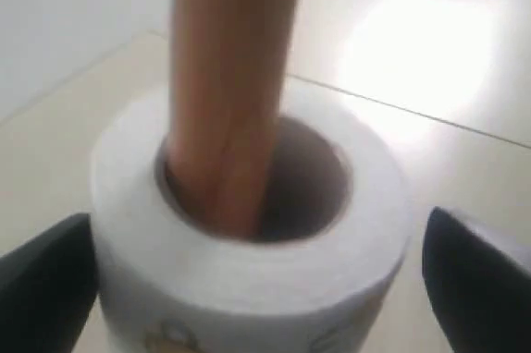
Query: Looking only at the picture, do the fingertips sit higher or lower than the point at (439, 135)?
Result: Lower.
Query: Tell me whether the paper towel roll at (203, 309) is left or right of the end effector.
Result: Left.
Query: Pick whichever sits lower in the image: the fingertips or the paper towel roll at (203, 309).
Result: The paper towel roll at (203, 309).
